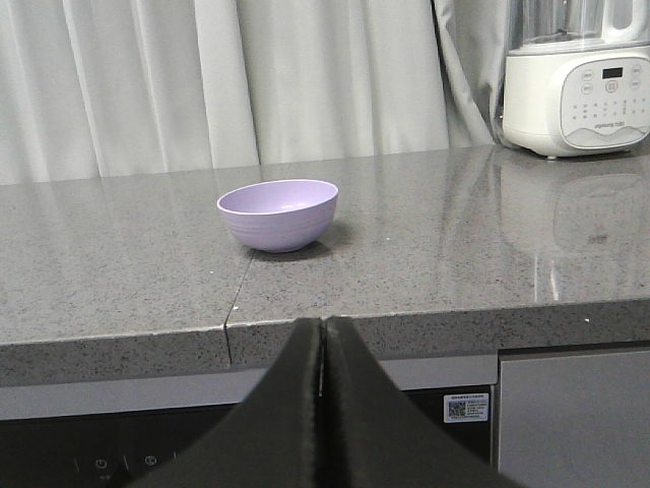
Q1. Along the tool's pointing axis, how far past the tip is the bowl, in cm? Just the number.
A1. 36.6

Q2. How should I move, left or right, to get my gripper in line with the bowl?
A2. left

